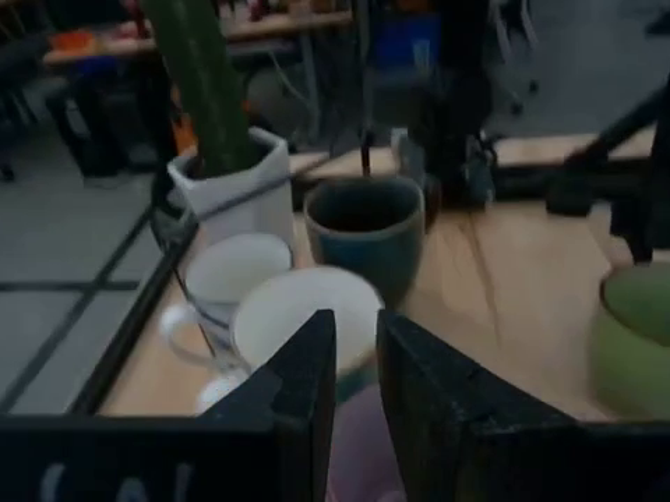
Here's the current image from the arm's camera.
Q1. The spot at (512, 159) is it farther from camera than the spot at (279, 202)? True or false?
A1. True.

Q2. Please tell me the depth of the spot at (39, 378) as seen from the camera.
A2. Roughly 1.658 m.

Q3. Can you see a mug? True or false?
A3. True.

